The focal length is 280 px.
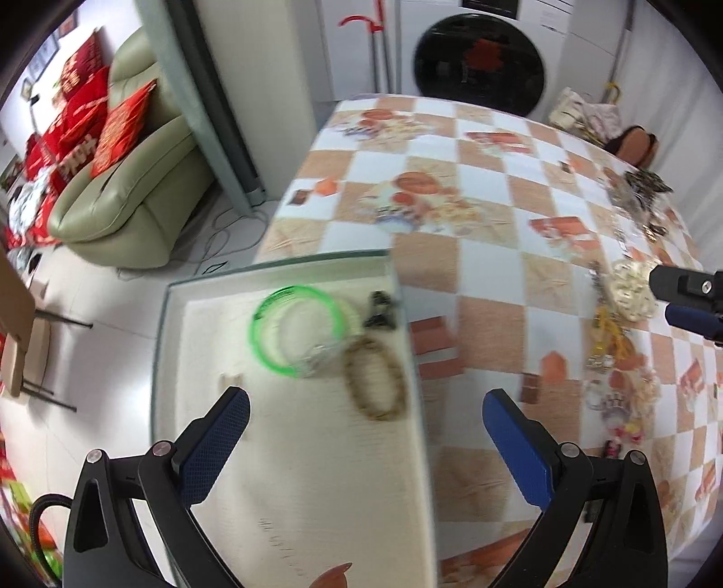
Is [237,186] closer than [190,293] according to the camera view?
No

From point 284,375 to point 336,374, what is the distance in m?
0.042

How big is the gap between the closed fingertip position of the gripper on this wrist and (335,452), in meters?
0.090

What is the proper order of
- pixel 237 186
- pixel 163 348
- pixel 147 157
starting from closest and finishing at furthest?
1. pixel 163 348
2. pixel 147 157
3. pixel 237 186

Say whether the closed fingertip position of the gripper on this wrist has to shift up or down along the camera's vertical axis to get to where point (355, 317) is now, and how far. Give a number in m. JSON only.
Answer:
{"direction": "up", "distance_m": 0.028}

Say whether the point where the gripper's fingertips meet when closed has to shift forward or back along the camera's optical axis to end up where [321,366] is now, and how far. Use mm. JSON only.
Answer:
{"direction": "forward", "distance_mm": 81}

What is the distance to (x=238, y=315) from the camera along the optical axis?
23.4 centimetres

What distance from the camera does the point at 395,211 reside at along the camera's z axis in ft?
0.908

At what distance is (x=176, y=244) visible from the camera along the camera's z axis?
1019 millimetres

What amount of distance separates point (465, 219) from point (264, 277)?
20.8 centimetres

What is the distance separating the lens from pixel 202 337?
227 mm

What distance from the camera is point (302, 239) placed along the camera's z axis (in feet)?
0.878

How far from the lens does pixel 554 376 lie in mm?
198

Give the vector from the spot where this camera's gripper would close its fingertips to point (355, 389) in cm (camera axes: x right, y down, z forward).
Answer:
(-0.6, 2.5, 7.2)

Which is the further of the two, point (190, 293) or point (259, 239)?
point (259, 239)

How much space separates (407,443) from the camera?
0.185 metres

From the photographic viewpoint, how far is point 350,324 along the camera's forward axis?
0.737ft

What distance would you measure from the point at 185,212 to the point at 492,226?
1000 millimetres

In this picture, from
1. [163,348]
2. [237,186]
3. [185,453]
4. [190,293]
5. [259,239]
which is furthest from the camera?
[259,239]

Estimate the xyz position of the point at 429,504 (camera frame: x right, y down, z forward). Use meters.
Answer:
(0.041, 0.124, 0.143)

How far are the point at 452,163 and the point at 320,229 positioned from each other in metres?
0.189

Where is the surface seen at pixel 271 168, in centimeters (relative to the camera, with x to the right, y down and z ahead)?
(-35.3, -53.2, 91.6)

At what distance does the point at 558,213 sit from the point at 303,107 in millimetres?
766

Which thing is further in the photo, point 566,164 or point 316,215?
point 566,164

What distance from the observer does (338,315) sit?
0.220 meters

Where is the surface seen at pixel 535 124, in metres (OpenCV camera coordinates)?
(0.307, -0.332, 0.348)

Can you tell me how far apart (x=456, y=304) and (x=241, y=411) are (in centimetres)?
19.0
